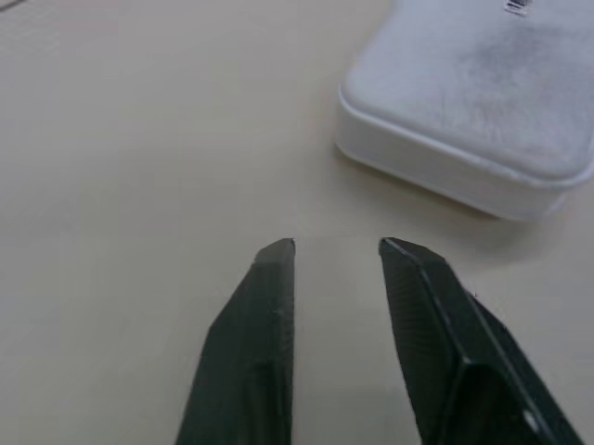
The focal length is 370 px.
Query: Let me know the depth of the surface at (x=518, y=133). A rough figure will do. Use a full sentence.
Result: The surface at (x=518, y=133) is at a depth of 11 cm.
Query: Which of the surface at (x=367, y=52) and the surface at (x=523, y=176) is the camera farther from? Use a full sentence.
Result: Out of the surface at (x=367, y=52) and the surface at (x=523, y=176), the one further from the camera is the surface at (x=367, y=52).
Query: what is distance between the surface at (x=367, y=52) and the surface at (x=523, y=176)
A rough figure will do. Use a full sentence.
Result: The distance from the surface at (x=367, y=52) to the surface at (x=523, y=176) is 7 cm.
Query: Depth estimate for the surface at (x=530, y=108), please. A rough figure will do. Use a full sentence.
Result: The distance from the camera to the surface at (x=530, y=108) comes out to 11 cm.
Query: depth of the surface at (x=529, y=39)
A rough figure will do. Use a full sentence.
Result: The distance from the camera to the surface at (x=529, y=39) comes out to 13 cm.
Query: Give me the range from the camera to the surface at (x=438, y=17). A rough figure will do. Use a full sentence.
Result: The surface at (x=438, y=17) is at a depth of 14 cm.
